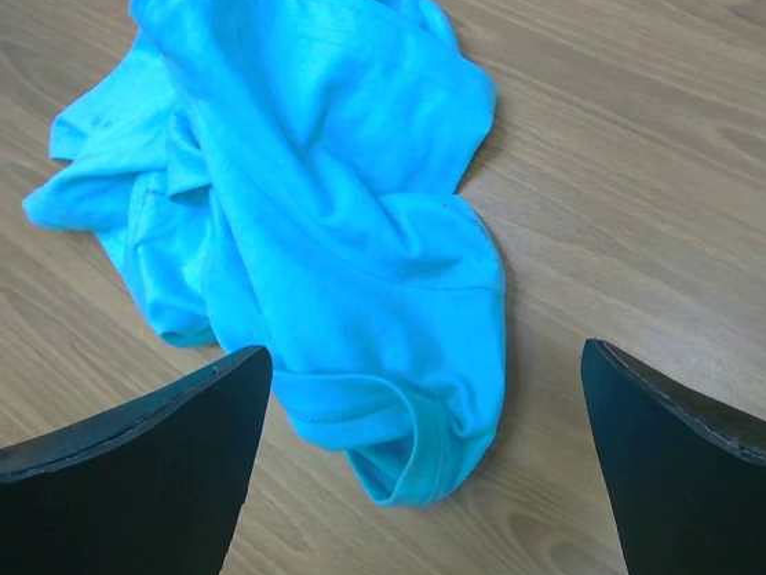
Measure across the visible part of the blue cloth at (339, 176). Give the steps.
Actual size ≈ 19.6 cm
Endpoints: (213, 341), (451, 30)
Size in the image = √((451 − 213)² + (341 − 30)²) = 392 px
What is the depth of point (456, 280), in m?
0.260
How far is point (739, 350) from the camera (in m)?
0.243
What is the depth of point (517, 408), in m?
0.265
